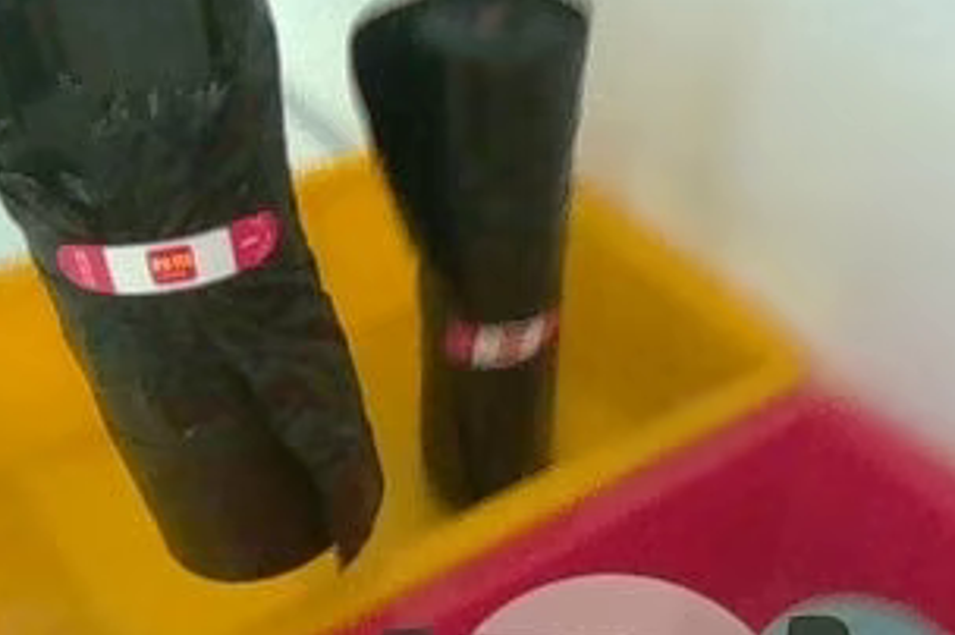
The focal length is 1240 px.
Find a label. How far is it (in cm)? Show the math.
Location: (193, 262)
Opposite edges: (63, 278), (276, 241)
Size in the image = sqrt((276 - 63)^2 + (278 - 241)^2) = 216 px
Physical size: about 3.6 cm
Depth = focal length * physical size / size in the image = 1240 * 3.6 / 216 = 20.7 cm
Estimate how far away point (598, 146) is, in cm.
41.4
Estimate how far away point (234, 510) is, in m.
0.246
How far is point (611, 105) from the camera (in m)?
0.403
